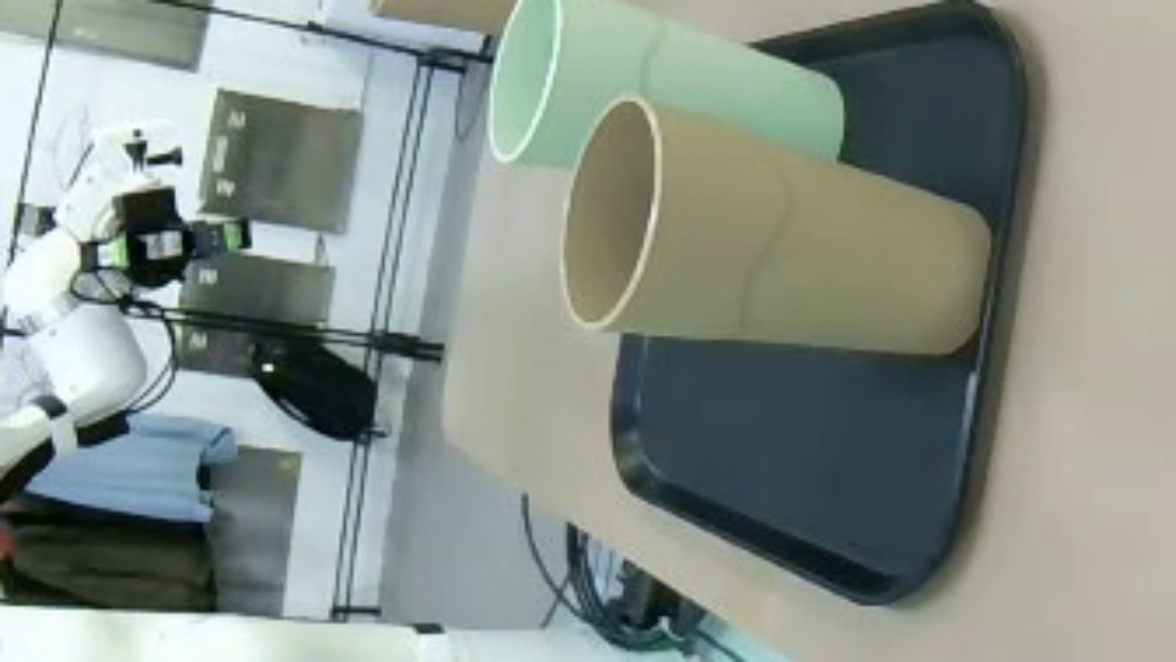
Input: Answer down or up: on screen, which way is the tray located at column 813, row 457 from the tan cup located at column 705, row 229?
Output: Down.
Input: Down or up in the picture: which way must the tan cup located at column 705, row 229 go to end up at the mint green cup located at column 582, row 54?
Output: Up.
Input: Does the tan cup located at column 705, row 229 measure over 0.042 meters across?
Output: Yes.
